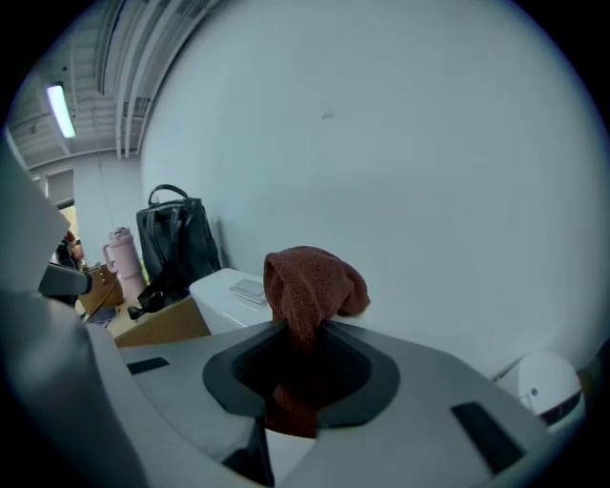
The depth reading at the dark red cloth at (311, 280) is 83 mm.
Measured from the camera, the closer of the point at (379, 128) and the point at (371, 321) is the point at (379, 128).
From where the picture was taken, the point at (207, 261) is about 429 mm away.
